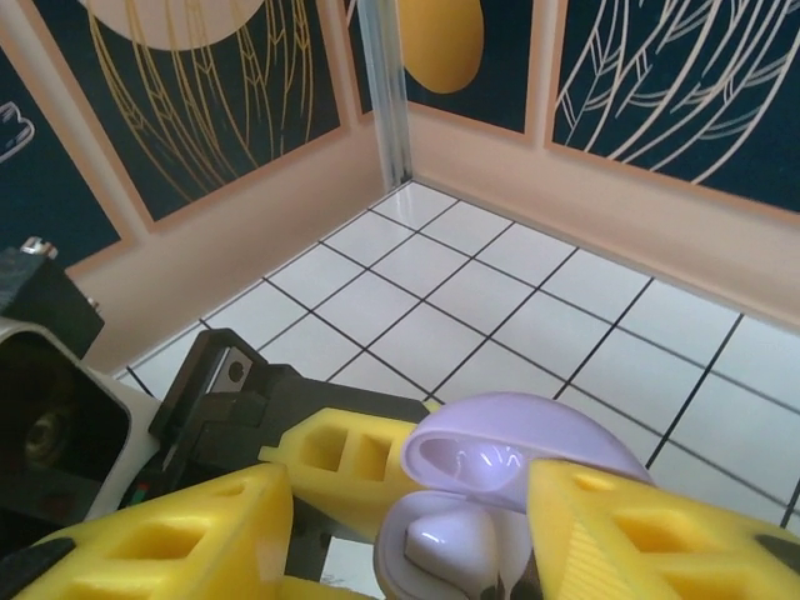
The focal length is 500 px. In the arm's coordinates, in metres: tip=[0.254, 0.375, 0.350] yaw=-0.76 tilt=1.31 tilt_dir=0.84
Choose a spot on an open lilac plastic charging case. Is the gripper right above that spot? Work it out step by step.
Open lilac plastic charging case: at (500, 464)
Where the gripper would land: (414, 504)
Error right in the image ≈ 0.017 m
Error up in the image ≈ 0.004 m
Image right, in the arm's axes = (cos(yaw), sin(yaw)) = (cos(-0.76), sin(-0.76)) = (0.725, -0.689)
Image up, in the arm's axes = (-sin(yaw), cos(yaw)) = (0.689, 0.725)
Move = error right × image right + error up × image up = 0.017 × (0.725, -0.689) + 0.004 × (0.689, 0.725) = (0.015, -0.009) m
Goal = tip + move = (0.254, 0.375) + (0.015, -0.009) = (0.269, 0.366) m
Length of the move = √(0.015² + (-0.009)²) = 0.017 m
Lined up (within 0.02 m)? 0.017 < 0.02, so yes
